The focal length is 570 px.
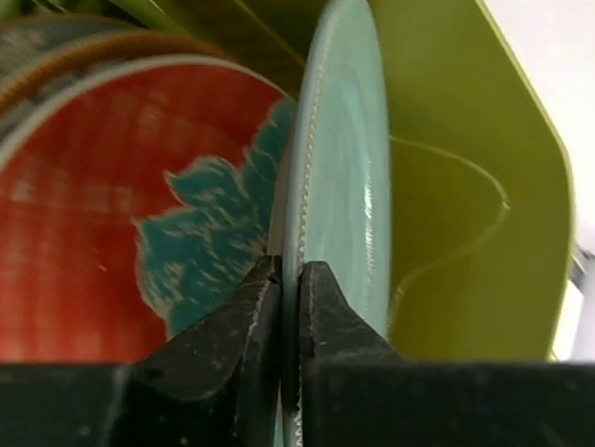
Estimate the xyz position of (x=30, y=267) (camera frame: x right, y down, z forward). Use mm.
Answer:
(-93, 15, 199)

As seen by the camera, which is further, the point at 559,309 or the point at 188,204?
the point at 559,309

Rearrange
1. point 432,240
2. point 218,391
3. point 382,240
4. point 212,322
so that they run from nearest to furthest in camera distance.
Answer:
point 218,391 < point 212,322 < point 382,240 < point 432,240

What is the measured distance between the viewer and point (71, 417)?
3.4 centimetres

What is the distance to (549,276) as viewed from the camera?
33.5 centimetres

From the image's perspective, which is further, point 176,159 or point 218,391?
point 176,159

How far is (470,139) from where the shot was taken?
32.2 cm

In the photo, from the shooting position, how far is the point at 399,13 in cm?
23.9

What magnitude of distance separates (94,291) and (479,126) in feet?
0.697

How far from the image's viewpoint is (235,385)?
0.232ft

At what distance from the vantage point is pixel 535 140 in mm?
300

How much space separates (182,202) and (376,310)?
0.116 metres

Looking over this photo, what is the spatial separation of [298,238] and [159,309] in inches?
4.95

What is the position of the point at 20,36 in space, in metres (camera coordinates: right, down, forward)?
(-0.099, -0.067, 0.202)

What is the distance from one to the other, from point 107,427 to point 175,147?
21.1cm

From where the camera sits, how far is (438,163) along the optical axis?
35.7 centimetres

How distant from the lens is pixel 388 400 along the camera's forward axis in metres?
0.033

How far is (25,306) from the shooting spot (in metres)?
0.198

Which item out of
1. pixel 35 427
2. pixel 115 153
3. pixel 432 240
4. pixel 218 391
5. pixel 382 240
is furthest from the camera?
pixel 432 240

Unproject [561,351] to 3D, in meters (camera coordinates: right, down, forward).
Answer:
(0.409, 0.198, 0.865)

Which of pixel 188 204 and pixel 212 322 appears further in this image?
pixel 188 204

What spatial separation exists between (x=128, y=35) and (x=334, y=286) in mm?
154

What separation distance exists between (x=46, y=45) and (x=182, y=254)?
9.8cm
